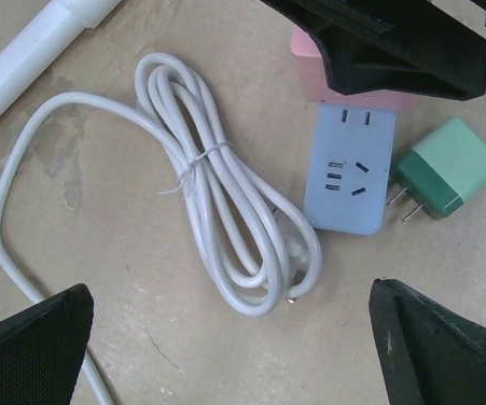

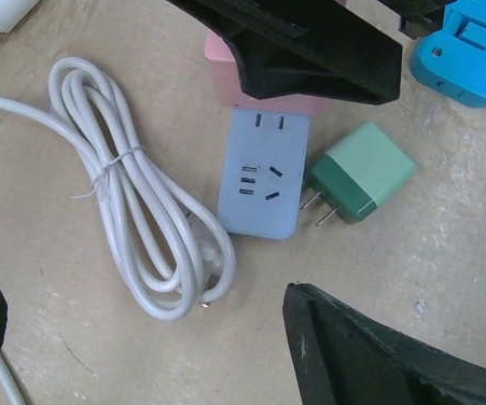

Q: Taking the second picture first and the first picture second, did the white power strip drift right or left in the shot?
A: Right
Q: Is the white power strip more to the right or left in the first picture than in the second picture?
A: Right
